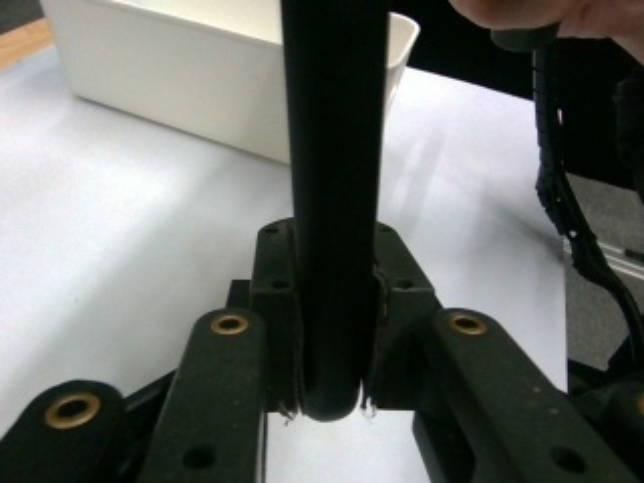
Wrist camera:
Q1. The point at <7, 83> — depth?
A1. The point at <7, 83> sits about 14.1 inches away.

Q2. Depth check: which is nearer the camera, the point at <387, 212> or the point at <365, 157>?
A2. the point at <365, 157>

Q3. If you measured from the camera, would the point at <532, 365> or the point at <443, 250> be closer?
A3. The point at <532, 365>, by the look of it.

